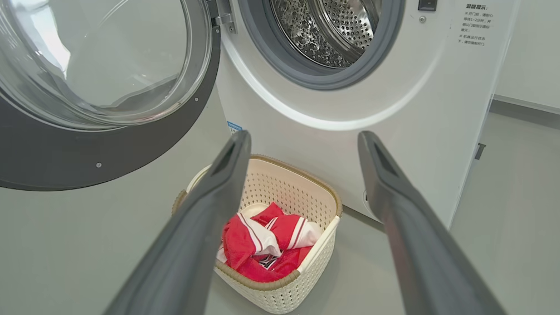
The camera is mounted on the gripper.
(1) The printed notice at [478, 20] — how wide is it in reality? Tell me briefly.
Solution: 3.0 cm
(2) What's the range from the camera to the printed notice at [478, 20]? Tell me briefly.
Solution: Roughly 29.9 cm from the viewpoint.
